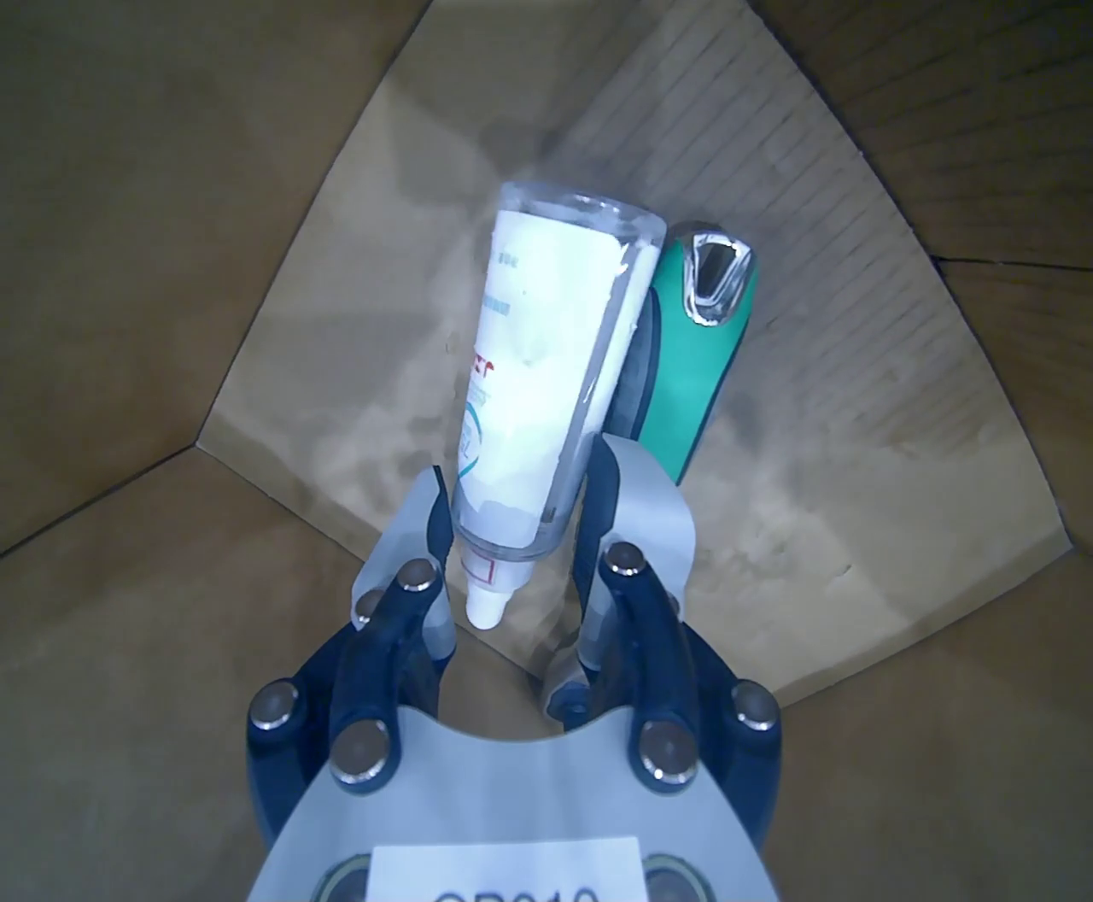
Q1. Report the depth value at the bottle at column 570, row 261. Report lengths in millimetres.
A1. Roughly 86 millimetres from the viewpoint.

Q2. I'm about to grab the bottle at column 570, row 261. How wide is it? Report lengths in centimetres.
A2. Roughly 3.6 centimetres.

